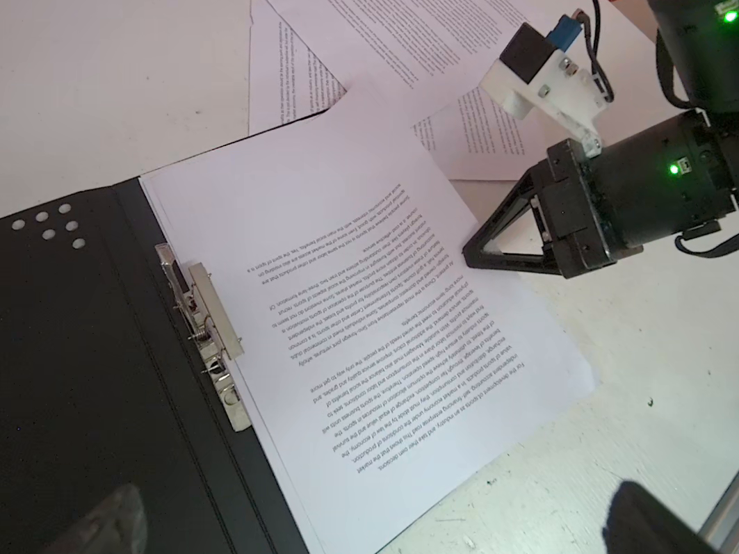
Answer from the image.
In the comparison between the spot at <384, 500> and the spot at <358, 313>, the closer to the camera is the spot at <384, 500>.
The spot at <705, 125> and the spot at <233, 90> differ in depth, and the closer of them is the spot at <705, 125>.
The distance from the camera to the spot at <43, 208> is 34.2 cm.
